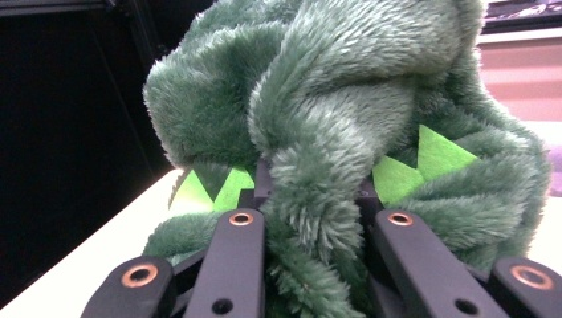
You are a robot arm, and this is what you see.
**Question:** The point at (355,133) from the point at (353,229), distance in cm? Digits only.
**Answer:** 2.6

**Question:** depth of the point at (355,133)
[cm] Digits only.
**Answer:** 7.9

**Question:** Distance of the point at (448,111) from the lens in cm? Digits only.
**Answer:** 9.7

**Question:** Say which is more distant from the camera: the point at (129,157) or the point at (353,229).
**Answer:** point at (129,157)

